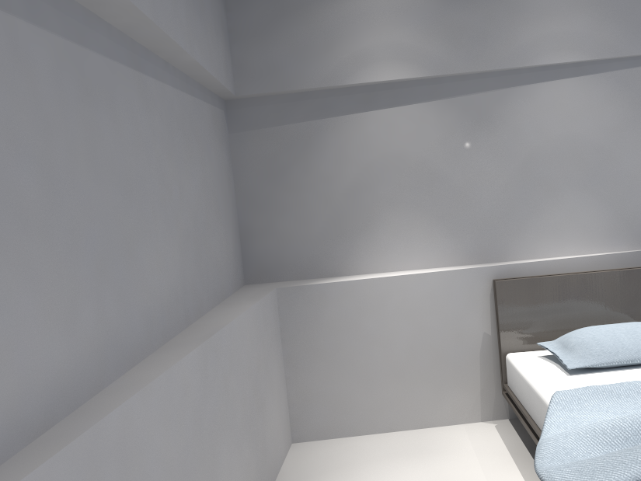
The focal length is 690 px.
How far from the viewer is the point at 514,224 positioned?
4018 mm

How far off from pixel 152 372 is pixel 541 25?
2980 millimetres

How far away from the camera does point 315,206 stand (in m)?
4.09

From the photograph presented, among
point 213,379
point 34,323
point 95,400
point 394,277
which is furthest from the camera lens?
point 394,277

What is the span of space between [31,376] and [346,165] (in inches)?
108

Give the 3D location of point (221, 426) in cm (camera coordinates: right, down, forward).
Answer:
(-37, 70, 258)

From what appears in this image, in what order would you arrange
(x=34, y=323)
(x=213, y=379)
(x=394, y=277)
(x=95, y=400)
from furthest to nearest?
(x=394, y=277)
(x=213, y=379)
(x=95, y=400)
(x=34, y=323)

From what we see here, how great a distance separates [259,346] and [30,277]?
5.99 ft

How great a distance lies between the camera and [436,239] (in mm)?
4052

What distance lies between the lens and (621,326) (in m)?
3.45

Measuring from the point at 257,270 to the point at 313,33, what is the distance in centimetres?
141

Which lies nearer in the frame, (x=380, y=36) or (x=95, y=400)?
(x=95, y=400)

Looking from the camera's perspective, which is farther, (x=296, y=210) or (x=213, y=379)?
(x=296, y=210)

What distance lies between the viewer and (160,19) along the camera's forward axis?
2394 mm

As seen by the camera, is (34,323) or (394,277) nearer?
(34,323)

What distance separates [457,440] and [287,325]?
3.69 feet

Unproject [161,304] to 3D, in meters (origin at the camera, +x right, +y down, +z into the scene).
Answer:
(-0.58, 0.24, 2.52)

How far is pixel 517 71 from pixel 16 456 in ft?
11.1

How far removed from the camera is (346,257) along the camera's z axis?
13.4 feet

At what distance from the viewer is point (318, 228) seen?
13.4 feet

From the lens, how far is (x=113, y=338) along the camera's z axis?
2.03 meters

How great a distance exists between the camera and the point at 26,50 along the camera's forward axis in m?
1.67

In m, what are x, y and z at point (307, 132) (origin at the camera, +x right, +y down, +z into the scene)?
(-0.08, -0.63, 4.06)
